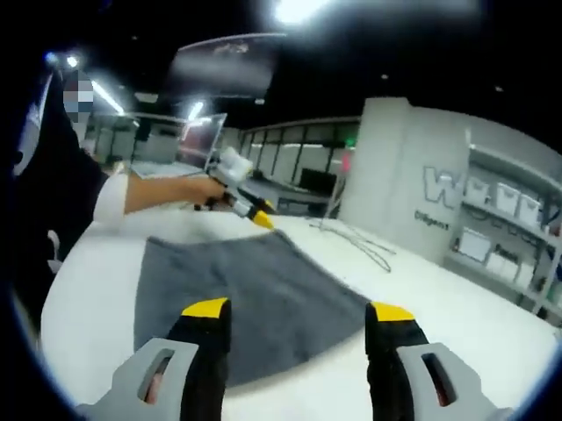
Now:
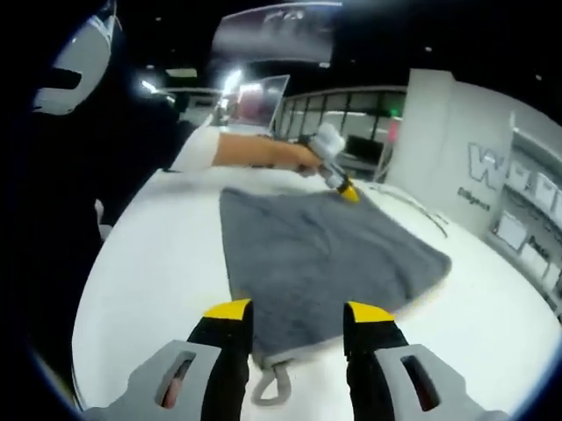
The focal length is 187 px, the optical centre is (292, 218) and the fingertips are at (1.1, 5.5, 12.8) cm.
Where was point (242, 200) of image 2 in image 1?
[161, 251]
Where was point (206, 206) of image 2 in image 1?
[131, 258]
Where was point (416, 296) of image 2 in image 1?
[316, 353]
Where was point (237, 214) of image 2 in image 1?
[152, 267]
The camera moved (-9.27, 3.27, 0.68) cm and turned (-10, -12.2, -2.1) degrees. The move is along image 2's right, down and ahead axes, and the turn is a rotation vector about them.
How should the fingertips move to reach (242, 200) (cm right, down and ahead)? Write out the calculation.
Match in image 1: (161, 251)
Lens distortion: too large to triangulate
Depth ≈ 34.4 cm
Right of the camera ≈ -9.3 cm
Down from the camera ≈ -3.5 cm
From the fingertips = (right, down, depth) - fingertips = (-9.3, -3.5, 34.4) - (1.1, 5.5, 12.8) = (-10.4, -9.0, 21.6) cm
Between the fingers? no
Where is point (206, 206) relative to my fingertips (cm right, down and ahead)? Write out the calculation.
Match in image 1: (131, 258)
Lens distortion: too large to triangulate
Depth ≈ 31.6 cm
Right of the camera ≈ -15.6 cm
Down from the camera ≈ -2.2 cm
From the fingertips = (right, down, depth) - fingertips = (-15.6, -2.2, 31.6) - (1.1, 5.5, 12.8) = (-16.7, -7.7, 18.8) cm
Between the fingers? no
